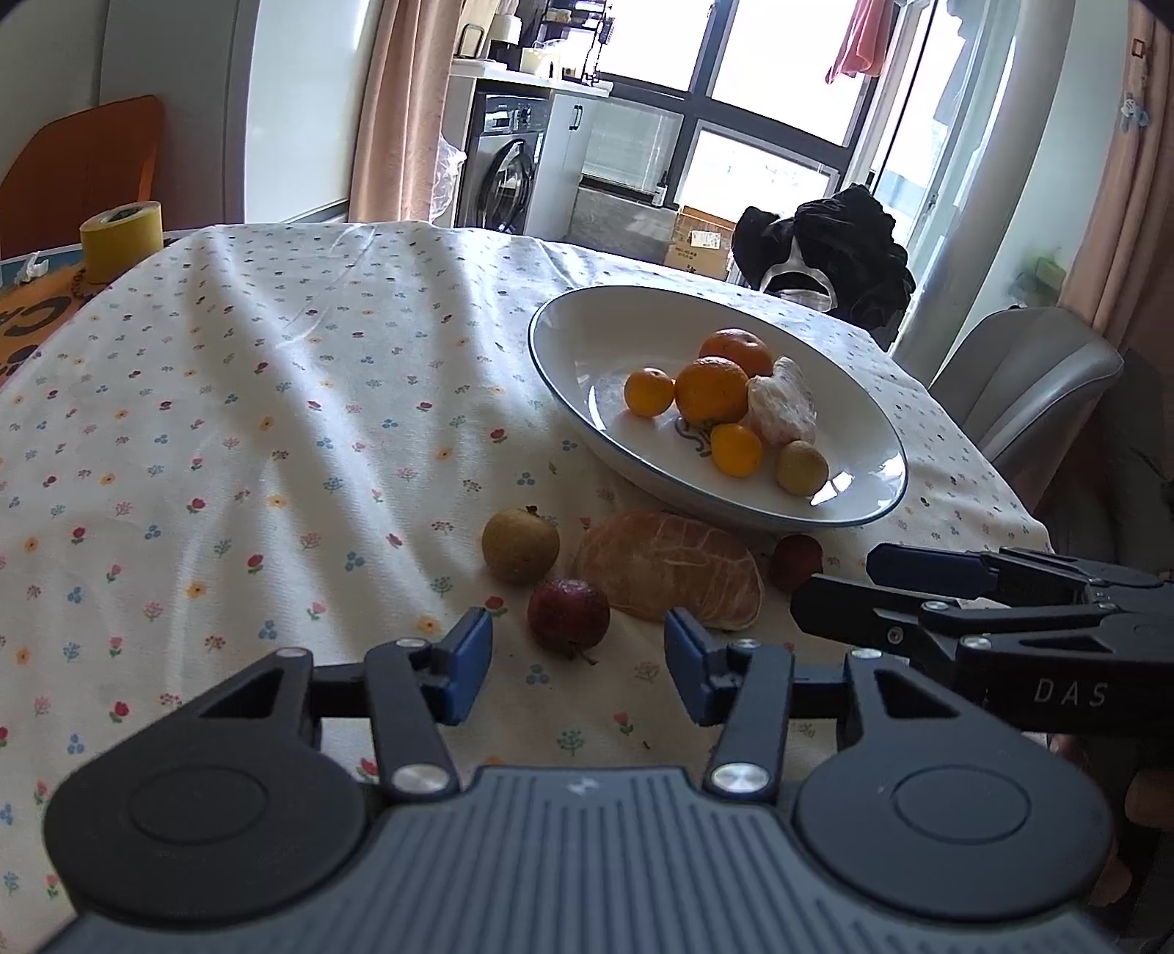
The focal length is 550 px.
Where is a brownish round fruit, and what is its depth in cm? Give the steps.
Location: (519, 544)
Endpoints: (483, 555), (560, 538)
Size in the image = sqrt((560 - 483)**2 + (555 - 538)**2) = 79 px
Real size ~ 2.7 cm
Depth = focal length * real size / size in the image = 550 * 2.7 / 79 = 18.8 cm
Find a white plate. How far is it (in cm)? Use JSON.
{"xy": [588, 330], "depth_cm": 29.7}
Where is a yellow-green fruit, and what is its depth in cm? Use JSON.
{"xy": [802, 466], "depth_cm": 24.7}
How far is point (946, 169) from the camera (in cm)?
109.5
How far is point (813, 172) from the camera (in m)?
2.253
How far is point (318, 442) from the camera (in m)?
0.204
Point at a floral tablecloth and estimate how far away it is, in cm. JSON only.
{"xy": [255, 440], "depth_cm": 20.7}
